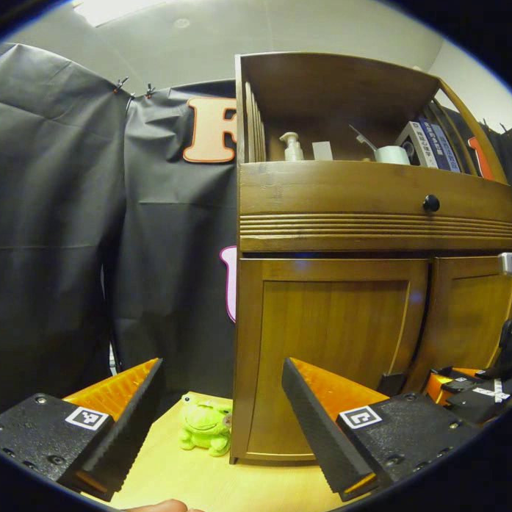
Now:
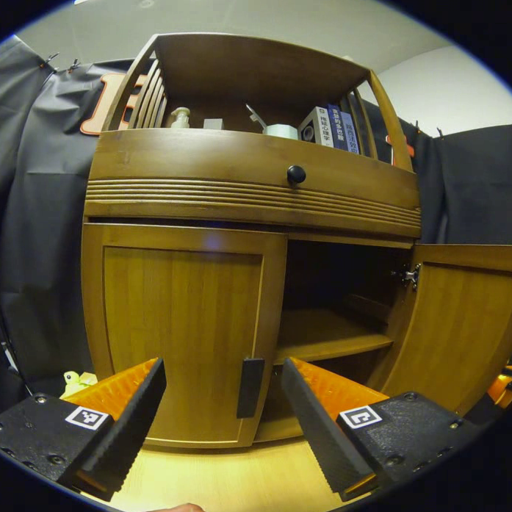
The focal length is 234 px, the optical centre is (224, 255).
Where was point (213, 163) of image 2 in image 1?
[358, 196]
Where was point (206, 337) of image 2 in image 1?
[354, 361]
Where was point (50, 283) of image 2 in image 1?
[171, 309]
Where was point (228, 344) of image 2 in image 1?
[370, 367]
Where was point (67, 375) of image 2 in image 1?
[185, 398]
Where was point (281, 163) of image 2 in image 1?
[415, 192]
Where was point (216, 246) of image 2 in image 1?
[368, 275]
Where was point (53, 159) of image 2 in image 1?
[163, 188]
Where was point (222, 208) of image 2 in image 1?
[373, 240]
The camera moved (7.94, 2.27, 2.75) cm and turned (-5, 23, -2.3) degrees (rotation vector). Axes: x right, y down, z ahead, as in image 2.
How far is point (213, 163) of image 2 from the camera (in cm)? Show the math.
Same point in image 1: (358, 196)
Lens distortion: too large to triangulate
Depth by eye: about 27.6 cm
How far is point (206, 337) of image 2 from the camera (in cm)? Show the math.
Same point in image 1: (354, 361)
Lens distortion: too large to triangulate
Depth by eye: about 29.5 cm
